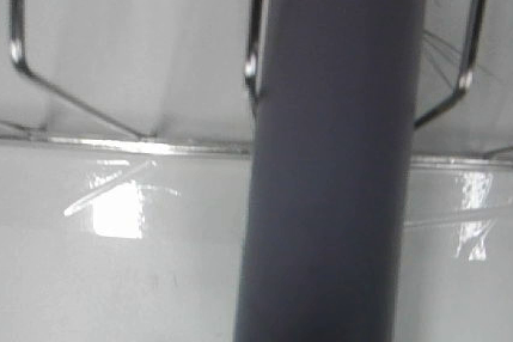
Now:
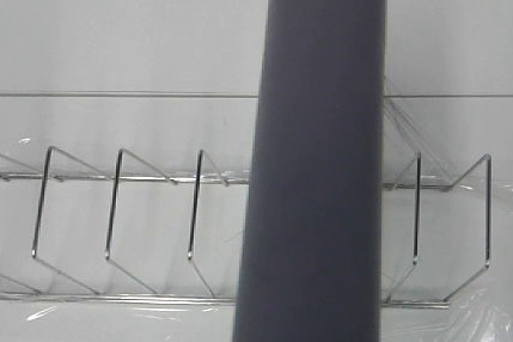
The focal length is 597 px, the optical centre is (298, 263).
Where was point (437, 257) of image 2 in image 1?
out of view
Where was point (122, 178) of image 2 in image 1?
out of view
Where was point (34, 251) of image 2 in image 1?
out of view
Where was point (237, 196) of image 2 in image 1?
out of view
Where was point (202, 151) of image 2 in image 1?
out of view
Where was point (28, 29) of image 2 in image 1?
out of view
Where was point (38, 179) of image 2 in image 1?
out of view
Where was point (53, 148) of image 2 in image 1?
out of view
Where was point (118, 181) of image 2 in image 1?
out of view
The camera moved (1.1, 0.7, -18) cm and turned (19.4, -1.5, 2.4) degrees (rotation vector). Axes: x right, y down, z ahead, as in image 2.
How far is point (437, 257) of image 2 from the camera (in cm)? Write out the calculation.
Match in image 1: out of view, so can't triangulate
Depth ≈ 39.1 cm
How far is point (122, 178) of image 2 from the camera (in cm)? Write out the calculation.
Match in image 1: out of view, so can't triangulate
Depth ≈ 40.1 cm
